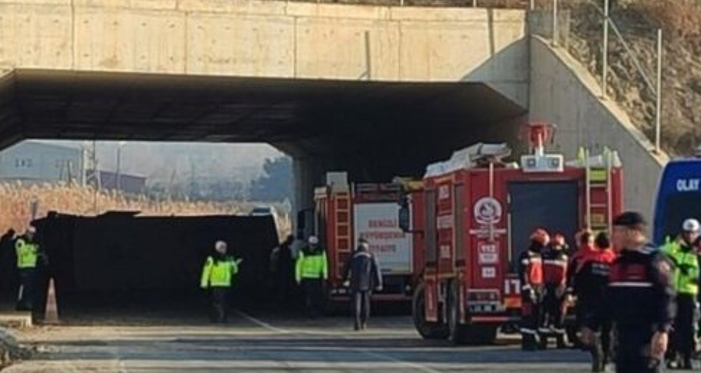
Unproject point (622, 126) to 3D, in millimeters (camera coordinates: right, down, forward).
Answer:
(5329, -1186, 35534)

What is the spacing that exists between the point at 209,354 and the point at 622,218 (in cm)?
1376

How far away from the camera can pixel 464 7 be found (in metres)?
40.0

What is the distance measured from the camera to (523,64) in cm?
3975

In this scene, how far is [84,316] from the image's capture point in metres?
41.6

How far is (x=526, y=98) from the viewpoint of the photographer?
39.6 metres

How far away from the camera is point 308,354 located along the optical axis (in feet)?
87.3

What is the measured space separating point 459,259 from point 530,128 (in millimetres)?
2358

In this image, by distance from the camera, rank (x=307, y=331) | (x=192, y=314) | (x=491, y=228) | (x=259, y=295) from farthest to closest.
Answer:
(x=259, y=295) → (x=192, y=314) → (x=307, y=331) → (x=491, y=228)

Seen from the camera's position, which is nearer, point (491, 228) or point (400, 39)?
point (491, 228)

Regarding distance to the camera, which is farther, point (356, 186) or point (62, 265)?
point (62, 265)

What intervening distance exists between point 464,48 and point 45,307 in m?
11.0

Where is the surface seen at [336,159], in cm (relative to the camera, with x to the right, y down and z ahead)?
(-43, -81, 5411)

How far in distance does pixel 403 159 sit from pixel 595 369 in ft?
94.2

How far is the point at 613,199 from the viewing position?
27492mm

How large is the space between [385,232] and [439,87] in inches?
135

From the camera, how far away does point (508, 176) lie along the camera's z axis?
27.7 meters

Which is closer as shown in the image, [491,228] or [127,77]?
[491,228]

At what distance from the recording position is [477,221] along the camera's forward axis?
27.5 metres

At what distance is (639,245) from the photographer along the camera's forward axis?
13671 millimetres

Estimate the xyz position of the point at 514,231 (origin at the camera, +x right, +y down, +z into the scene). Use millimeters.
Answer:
(2494, 678, 27630)

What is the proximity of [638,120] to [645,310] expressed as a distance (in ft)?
86.3

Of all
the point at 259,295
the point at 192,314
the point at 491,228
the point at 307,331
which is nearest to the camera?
the point at 491,228
